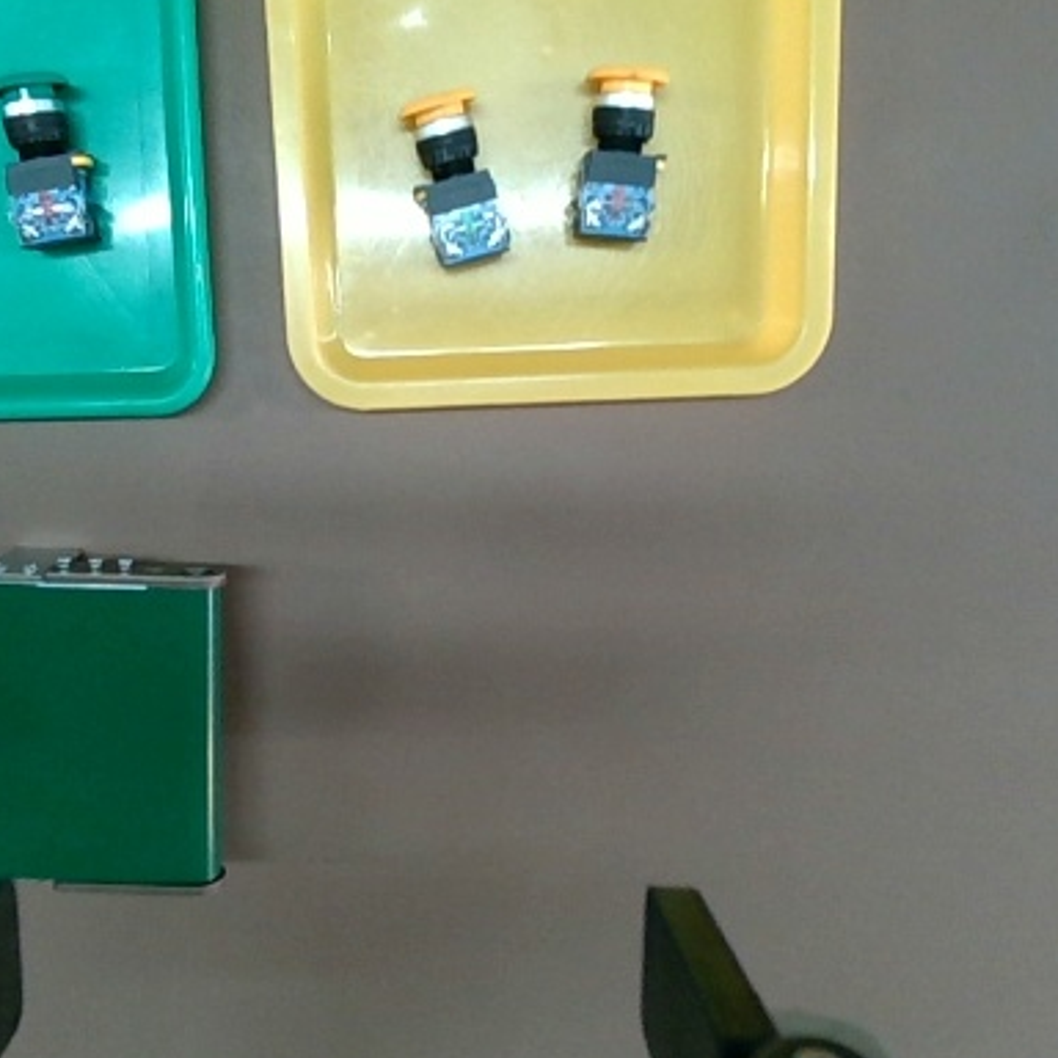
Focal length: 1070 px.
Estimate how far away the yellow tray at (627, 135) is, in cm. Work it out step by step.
Real size ≈ 26.6 cm
Endpoints: (276, 135), (836, 135)
Size in pixels = 836 − 276 = 560 px
Depth = focal length × real size / size in pixels = 1070 × 26.6 / 560 = 50.8 cm
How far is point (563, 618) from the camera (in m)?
0.567
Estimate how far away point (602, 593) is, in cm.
56.5
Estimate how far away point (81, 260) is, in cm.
53.6
